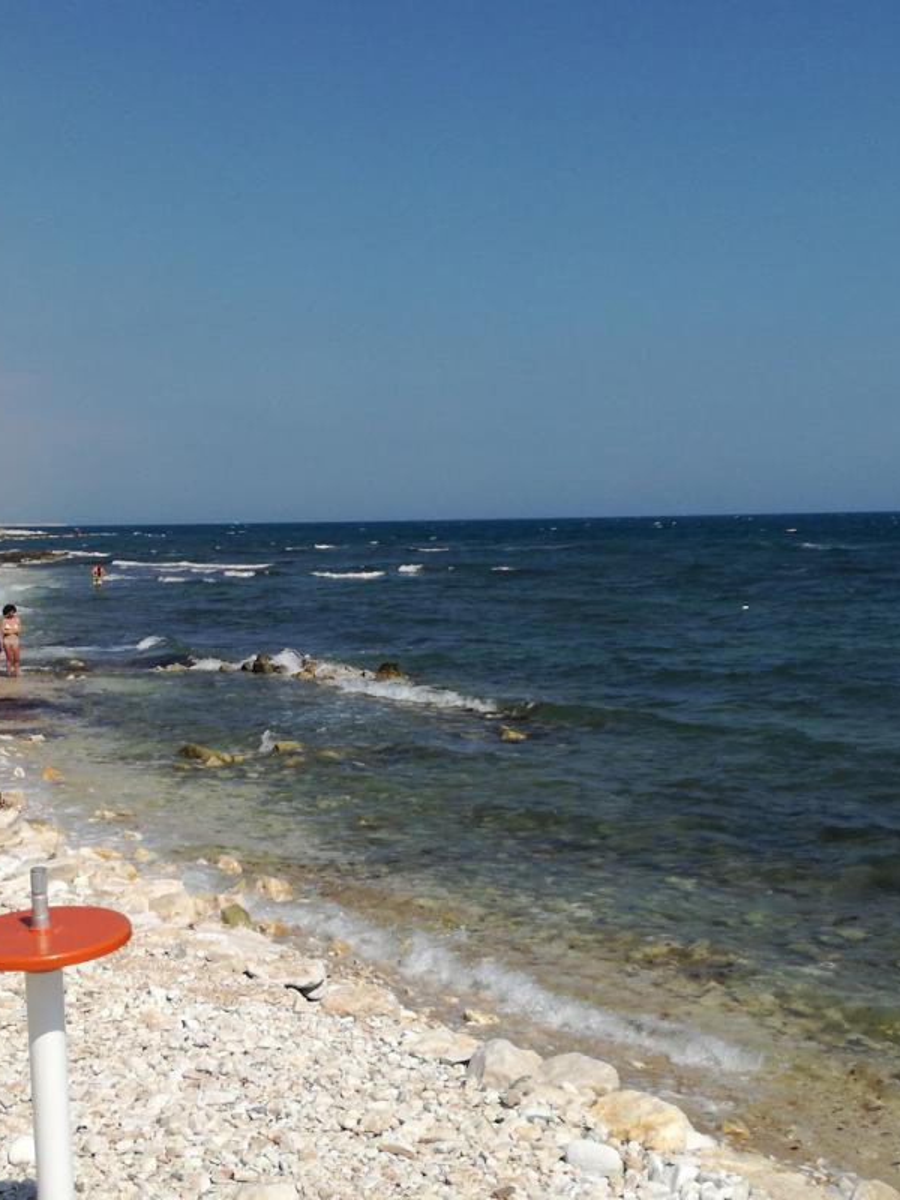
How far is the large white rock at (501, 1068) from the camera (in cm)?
592.2
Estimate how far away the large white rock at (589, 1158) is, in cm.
497.3
